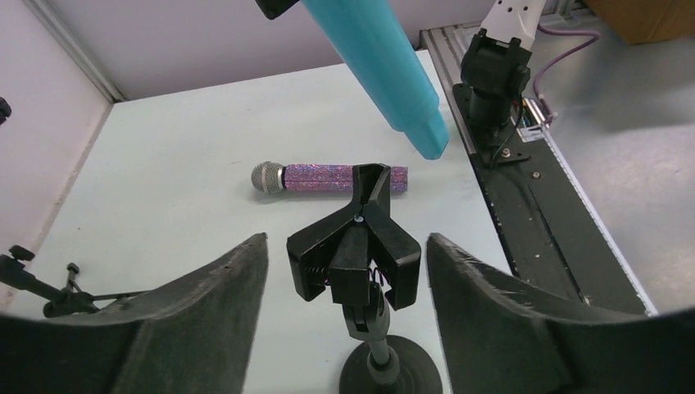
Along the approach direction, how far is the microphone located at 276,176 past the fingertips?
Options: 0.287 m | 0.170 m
0.287 m
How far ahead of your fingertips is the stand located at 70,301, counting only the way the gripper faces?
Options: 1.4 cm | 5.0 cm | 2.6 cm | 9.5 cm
9.5 cm
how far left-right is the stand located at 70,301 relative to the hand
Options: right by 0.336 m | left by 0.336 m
left by 0.336 m
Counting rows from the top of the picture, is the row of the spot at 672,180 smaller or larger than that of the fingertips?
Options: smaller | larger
smaller
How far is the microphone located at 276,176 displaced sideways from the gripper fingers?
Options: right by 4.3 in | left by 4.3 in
left by 4.3 in
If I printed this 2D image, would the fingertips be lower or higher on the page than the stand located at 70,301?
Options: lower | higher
higher
